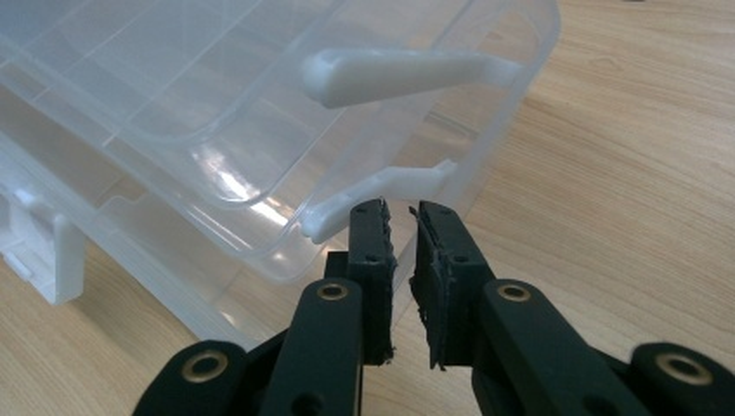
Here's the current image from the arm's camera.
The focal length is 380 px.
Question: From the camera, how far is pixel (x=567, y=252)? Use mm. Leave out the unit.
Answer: 208

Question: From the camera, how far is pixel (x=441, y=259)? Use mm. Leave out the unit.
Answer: 81

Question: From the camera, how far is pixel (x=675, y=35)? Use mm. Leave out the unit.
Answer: 274

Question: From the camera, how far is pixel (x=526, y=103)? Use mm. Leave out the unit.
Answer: 259

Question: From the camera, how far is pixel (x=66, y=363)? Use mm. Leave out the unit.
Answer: 208

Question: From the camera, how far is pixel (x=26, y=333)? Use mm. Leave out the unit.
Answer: 218

